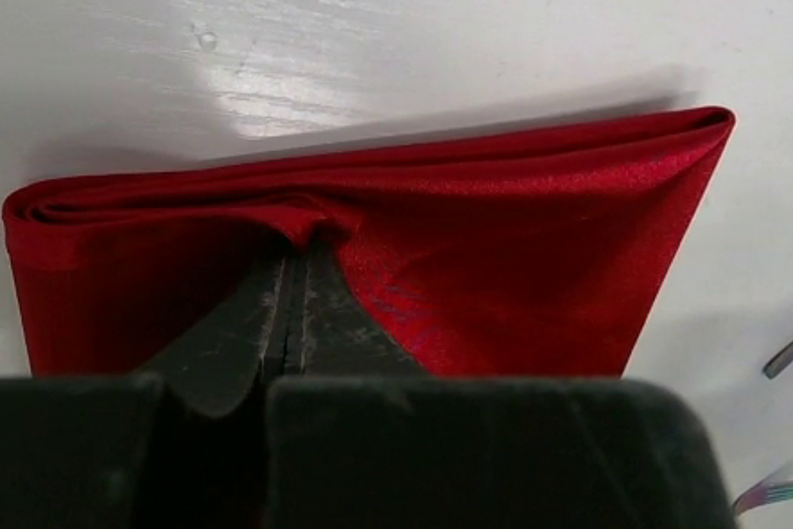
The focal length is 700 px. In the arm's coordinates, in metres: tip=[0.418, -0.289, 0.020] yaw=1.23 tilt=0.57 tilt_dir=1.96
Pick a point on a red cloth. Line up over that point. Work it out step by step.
Red cloth: pixel (512, 253)
Spot straight below the gripper: (289, 236)
Offset right in the image ~ 0.062 m
Offset up in the image ~ -0.023 m
Image right, in the arm's axes = (cos(yaw), sin(yaw)) = (cos(1.23), sin(1.23)) = (0.334, 0.942)
Image up, in the arm's axes = (-sin(yaw), cos(yaw)) = (-0.942, 0.334)
Move = offset right * image right + offset up * image up = 0.062 * (0.334, 0.942) + (-0.023) * (-0.942, 0.334) = (0.042, 0.051) m
New position = tip + move = (0.418, -0.289) + (0.042, 0.051) = (0.460, -0.238) m
Length of the move = sqrt(0.042**2 + 0.051**2) = 0.066 m
Lined up before moving (within 0.02 m)? 0.066 >= 0.02, so no
